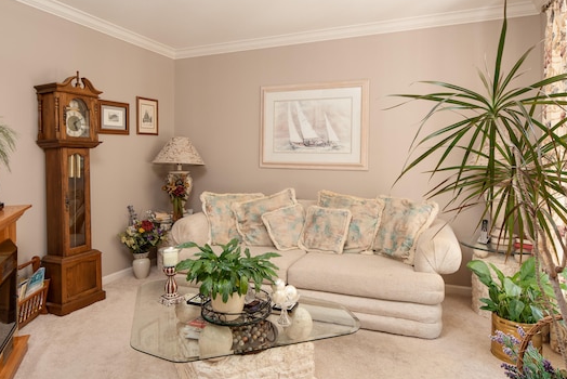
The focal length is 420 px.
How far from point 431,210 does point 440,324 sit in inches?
36.3

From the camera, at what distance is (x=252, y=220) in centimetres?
395

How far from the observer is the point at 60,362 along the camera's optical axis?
2.53 m

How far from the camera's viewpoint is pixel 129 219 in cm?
448

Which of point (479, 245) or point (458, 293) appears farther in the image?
point (458, 293)

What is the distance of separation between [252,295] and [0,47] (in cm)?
271

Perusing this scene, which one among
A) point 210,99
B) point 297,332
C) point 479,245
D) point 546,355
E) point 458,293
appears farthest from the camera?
point 210,99

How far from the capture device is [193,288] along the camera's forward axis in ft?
9.64

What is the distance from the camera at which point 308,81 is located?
4467 millimetres

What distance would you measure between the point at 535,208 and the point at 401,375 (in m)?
1.70

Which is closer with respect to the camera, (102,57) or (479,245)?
(479,245)

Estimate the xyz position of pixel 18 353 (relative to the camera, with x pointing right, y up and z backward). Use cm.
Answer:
(-161, -100, -249)

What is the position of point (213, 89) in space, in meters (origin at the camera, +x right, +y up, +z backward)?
(-0.82, 1.17, -4.94)

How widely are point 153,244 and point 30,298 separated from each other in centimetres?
136

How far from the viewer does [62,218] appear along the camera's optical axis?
343 centimetres

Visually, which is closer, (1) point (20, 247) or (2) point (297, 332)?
(2) point (297, 332)

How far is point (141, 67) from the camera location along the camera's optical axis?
15.1 feet

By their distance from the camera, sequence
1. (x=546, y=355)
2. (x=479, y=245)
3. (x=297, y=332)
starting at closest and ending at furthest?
(x=297, y=332), (x=546, y=355), (x=479, y=245)

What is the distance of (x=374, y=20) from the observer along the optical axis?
4047mm

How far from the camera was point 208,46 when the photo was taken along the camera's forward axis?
4851 mm

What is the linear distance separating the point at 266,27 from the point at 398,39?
1302 millimetres

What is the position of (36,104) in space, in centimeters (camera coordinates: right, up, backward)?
(-205, 70, -348)

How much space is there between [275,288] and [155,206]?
9.82ft
